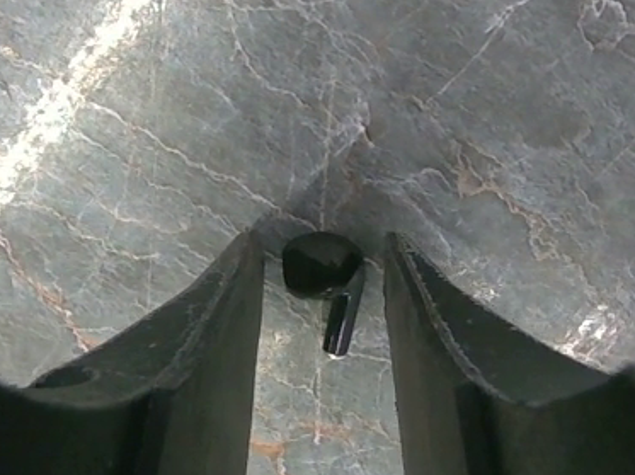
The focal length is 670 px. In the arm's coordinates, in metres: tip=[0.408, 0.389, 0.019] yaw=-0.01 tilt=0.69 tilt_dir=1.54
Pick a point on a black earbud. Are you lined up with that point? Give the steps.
Black earbud: pixel (322, 263)
Going straight down, the gripper lands at: (323, 250)
Offset right in the picture ≈ 0.000 m
Offset up in the picture ≈ -0.002 m
Picture right, in the arm's axes = (cos(yaw), sin(yaw)) = (cos(-0.01), sin(-0.01)) = (1.000, -0.010)
Picture up, in the arm's axes = (-sin(yaw), cos(yaw)) = (0.010, 1.000)
Move = offset right * picture right + offset up * picture up = 0.000 * (1.000, -0.010) + (-0.002) * (0.010, 1.000) = (0.000, -0.002) m
Goal = tip + move = (0.408, 0.389) + (0.000, -0.002) = (0.408, 0.387) m
Distance to move = sqrt(0.000^2 + (-0.002)^2) = 0.002 m
Lined up (within 0.02 m)? 0.002 < 0.02, so yes
